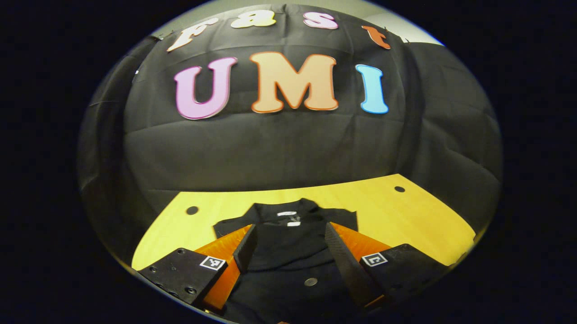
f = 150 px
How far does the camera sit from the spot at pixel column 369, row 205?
Roughly 447 mm.

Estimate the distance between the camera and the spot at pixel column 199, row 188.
Roughly 575 mm.

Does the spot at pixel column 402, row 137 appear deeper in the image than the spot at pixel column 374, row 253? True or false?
true

